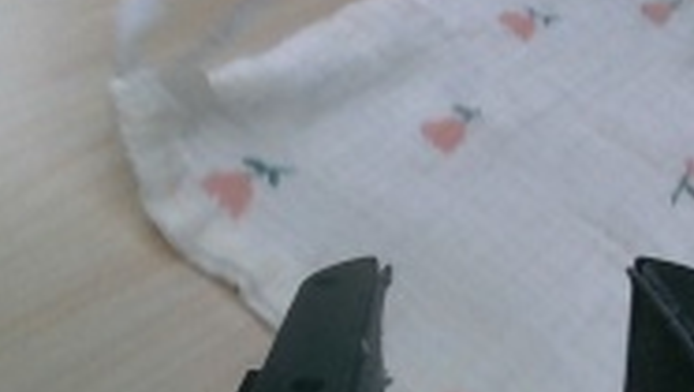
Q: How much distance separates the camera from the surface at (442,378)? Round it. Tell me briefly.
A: The camera is 0.21 m from the surface at (442,378).
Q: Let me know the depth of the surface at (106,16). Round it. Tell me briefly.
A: 0.29 m from the camera.
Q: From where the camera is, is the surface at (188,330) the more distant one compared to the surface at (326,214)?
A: Nope
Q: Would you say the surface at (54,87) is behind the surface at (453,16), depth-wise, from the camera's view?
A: Nope
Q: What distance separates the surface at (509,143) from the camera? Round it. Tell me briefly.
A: That's 0.28 m.
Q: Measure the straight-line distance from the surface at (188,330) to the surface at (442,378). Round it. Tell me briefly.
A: 0.07 m
